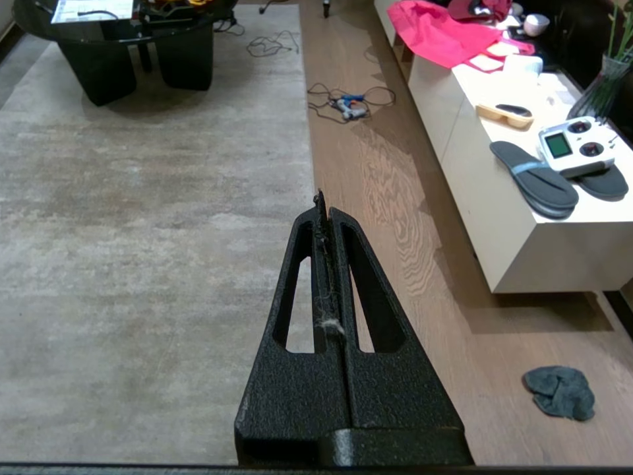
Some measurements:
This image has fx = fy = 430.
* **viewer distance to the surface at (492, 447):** 3.5 feet
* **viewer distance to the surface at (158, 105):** 6.3 feet
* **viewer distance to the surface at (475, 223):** 4.3 feet
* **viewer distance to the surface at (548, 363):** 4.0 feet
